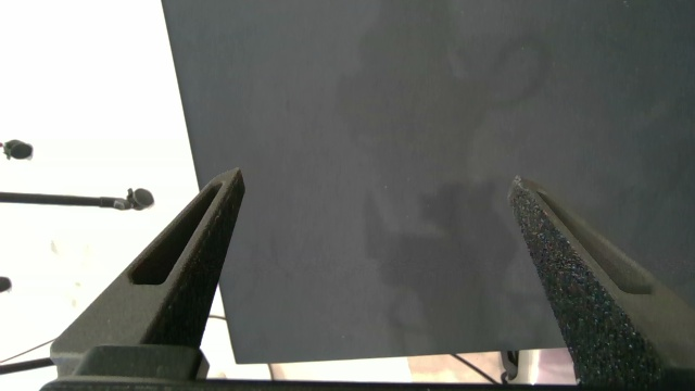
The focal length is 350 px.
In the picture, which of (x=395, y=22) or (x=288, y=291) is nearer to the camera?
(x=395, y=22)

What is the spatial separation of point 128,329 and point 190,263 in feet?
0.063

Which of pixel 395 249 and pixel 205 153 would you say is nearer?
pixel 395 249

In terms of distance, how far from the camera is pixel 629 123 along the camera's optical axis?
274mm

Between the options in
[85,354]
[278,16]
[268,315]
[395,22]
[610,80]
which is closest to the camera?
[85,354]

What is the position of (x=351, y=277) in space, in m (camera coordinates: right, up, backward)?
(0.004, -0.082, -0.351)

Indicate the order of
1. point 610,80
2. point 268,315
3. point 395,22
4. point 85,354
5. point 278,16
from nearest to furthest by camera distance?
point 85,354 → point 610,80 → point 395,22 → point 278,16 → point 268,315

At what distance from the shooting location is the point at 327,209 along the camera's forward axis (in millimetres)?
353

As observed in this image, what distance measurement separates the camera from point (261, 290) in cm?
38.1

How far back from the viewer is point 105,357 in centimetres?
6.1

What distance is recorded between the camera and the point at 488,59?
11.79 inches

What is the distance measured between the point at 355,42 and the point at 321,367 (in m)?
0.330

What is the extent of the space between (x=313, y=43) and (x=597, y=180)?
279 millimetres

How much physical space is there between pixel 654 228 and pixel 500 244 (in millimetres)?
114

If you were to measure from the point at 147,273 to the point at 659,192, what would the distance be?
348 millimetres

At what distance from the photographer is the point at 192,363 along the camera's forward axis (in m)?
0.061

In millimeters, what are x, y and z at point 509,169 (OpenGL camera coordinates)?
(140, 22, -302)

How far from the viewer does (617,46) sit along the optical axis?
272 millimetres

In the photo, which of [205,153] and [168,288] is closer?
[168,288]

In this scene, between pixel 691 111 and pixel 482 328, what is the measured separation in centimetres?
23.5

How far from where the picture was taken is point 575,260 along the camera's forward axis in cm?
8.8

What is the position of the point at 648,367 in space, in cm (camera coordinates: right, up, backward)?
(5.7, -3.2, -6.6)

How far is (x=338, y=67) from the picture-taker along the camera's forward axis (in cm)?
33.8
